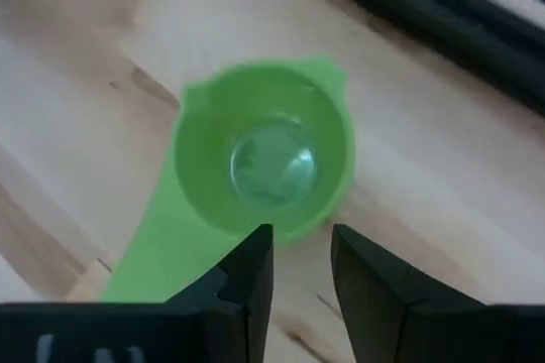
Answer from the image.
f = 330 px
Operator: Give the two-axis move, ignoring depth, that centers the gripper on the green cup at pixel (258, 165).
Robot: 1.8cm left, then 0.9cm up
Operator: Along the line the hand is pointing, how far ahead of the fingertips does the green cup lie?
Options: 2.6cm | 5.4cm | 11.3cm
Robot: 5.4cm
